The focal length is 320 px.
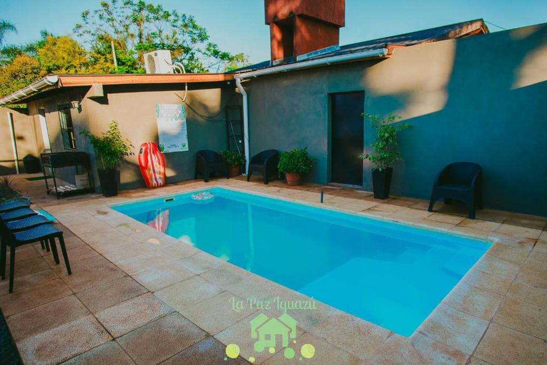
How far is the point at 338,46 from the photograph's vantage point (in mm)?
8445

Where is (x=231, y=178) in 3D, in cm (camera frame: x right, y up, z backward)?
(-120, 11, -902)

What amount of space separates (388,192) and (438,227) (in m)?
1.85

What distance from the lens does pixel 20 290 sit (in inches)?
121

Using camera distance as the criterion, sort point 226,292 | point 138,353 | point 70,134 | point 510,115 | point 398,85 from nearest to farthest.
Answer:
1. point 138,353
2. point 226,292
3. point 510,115
4. point 398,85
5. point 70,134

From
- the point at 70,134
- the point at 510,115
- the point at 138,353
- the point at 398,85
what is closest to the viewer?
the point at 138,353

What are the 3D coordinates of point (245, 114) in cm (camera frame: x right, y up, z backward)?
(-80, 197, -916)

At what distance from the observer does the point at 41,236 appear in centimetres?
307

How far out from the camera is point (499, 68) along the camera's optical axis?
16.5ft

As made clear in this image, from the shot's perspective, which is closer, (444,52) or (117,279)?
(117,279)

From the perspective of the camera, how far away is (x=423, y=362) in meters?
2.04

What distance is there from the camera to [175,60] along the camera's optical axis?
75.3 feet

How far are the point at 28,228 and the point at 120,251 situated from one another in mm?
1017

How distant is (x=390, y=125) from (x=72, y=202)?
674cm

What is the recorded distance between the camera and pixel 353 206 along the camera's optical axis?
19.0 ft

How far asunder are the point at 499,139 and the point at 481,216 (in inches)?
51.6

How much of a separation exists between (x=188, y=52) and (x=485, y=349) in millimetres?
25643

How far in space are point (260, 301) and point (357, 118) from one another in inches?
212

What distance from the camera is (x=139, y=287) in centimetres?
309

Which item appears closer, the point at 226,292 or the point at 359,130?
the point at 226,292

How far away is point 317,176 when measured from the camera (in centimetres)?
796

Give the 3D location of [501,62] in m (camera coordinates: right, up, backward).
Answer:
(3.62, 1.91, -5.01)
